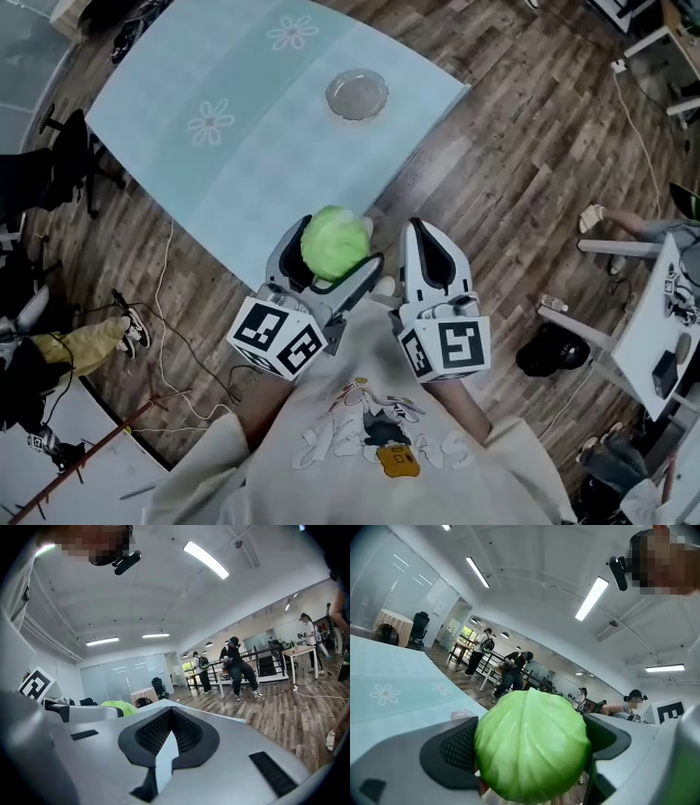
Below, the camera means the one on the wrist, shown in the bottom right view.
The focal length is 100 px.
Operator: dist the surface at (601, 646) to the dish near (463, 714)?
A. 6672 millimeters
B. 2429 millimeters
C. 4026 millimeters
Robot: C.
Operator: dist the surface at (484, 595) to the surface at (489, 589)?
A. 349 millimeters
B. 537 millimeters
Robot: A.
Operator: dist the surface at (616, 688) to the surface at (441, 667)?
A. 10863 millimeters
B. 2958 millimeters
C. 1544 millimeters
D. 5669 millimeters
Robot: D.
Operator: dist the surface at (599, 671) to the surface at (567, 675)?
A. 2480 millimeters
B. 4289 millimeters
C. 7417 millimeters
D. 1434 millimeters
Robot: A.
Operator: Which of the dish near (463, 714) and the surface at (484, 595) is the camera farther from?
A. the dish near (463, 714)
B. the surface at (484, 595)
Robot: B.
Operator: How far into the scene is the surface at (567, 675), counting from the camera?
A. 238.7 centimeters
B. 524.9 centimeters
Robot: B.
